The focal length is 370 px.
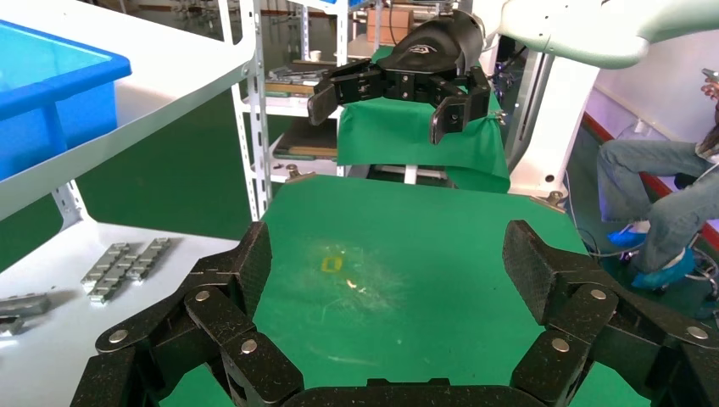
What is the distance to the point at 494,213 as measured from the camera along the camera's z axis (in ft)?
2.282

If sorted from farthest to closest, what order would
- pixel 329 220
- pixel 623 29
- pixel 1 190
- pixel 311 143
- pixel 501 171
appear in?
pixel 311 143 → pixel 501 171 → pixel 329 220 → pixel 623 29 → pixel 1 190

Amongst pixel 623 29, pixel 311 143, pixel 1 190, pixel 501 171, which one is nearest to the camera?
pixel 1 190

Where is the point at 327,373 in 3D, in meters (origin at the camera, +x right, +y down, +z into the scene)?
(-0.037, 0.188, 0.417)

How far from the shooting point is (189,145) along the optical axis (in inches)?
94.03

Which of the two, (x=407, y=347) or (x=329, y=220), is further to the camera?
(x=329, y=220)

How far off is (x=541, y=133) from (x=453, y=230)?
1143mm

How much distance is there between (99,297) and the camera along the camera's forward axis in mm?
547

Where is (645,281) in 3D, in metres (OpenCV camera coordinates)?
(1.244, 0.322, 1.593)

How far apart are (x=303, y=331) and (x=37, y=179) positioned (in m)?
0.307

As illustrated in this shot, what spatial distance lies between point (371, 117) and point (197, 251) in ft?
2.377

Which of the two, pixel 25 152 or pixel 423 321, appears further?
pixel 423 321

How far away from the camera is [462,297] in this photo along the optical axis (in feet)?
1.723

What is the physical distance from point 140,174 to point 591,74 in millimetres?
2270

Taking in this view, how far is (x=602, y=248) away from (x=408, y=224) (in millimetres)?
1635

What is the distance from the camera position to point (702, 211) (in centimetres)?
134.4

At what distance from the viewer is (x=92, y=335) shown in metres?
0.505

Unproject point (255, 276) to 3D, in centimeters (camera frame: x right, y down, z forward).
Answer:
(-3.8, 2.5, 13.5)

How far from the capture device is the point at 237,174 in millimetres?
2142

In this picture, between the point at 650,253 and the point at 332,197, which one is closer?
the point at 332,197

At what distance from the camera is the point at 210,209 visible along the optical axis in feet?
6.111

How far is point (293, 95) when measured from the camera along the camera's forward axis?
1.489 m

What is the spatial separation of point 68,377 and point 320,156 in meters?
1.190
